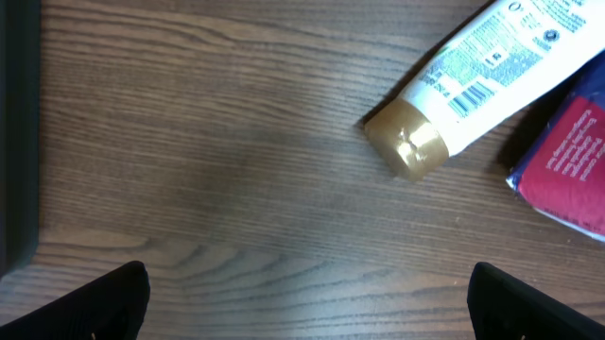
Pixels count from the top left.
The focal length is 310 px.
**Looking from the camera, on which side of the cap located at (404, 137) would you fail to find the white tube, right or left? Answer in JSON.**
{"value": "left"}

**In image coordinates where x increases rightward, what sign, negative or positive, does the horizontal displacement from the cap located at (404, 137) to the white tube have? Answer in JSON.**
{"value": "positive"}

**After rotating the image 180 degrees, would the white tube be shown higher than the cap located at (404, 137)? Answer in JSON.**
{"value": "no"}

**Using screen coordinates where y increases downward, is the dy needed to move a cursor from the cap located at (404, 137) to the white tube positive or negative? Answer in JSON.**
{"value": "negative"}

